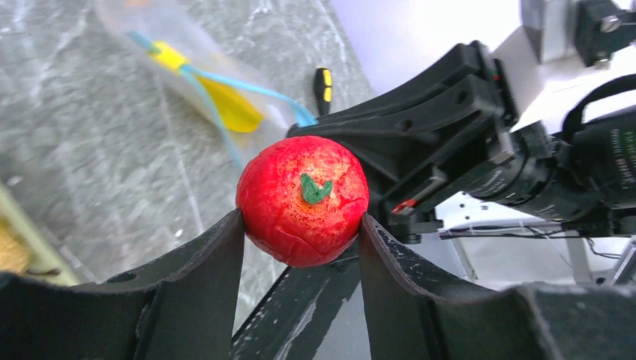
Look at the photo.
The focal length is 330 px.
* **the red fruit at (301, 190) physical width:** 5.4 cm
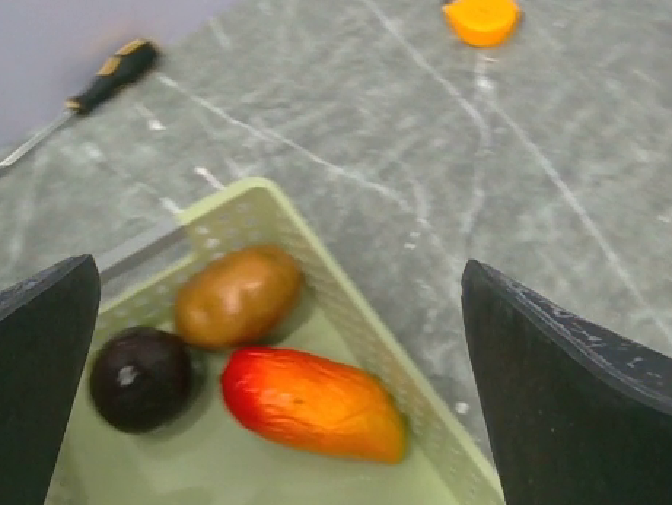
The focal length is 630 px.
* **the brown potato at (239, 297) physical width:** 5.8 cm
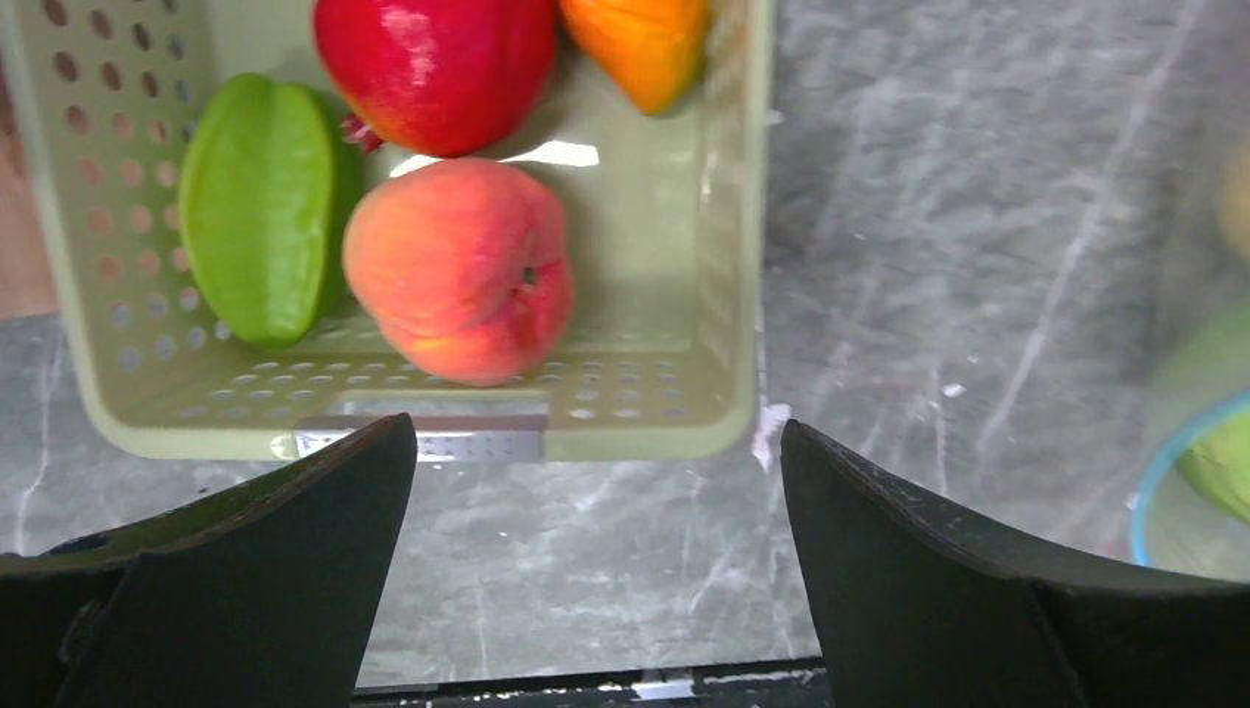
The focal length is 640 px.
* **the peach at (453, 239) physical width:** 7.3 cm
